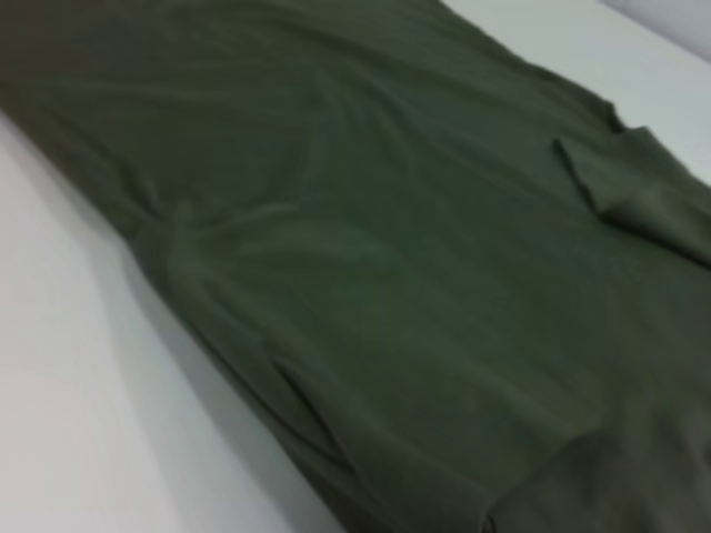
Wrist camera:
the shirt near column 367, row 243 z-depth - 35.7 centimeters.
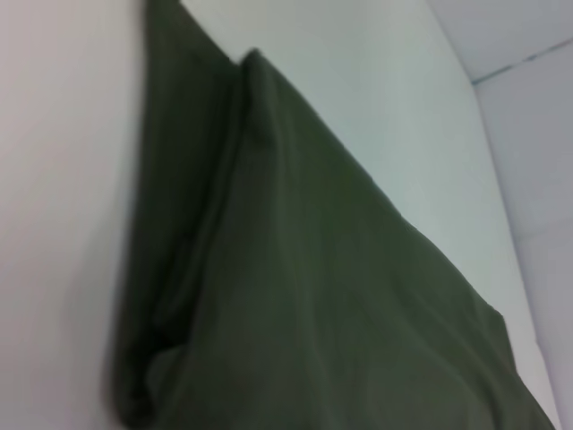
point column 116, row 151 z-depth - 21.7 centimeters.
